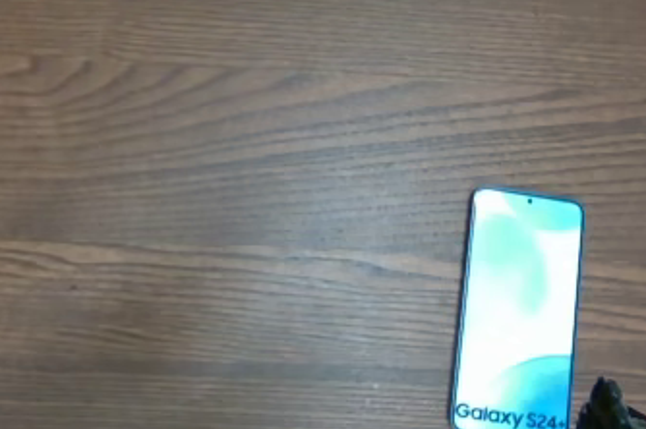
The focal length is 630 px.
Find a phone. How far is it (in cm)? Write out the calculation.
Location: (527, 227)
Edge pixels: (461, 310), (575, 321)
Size in the image = sqrt((575 - 461)^2 + (321 - 310)^2) = 115 px
Actual size: about 7.4 cm
Depth = focal length * actual size / size in the image = 630 * 7.4 / 115 = 40.5 cm
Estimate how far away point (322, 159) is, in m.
0.42
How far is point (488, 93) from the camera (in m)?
0.43
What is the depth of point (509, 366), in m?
0.40
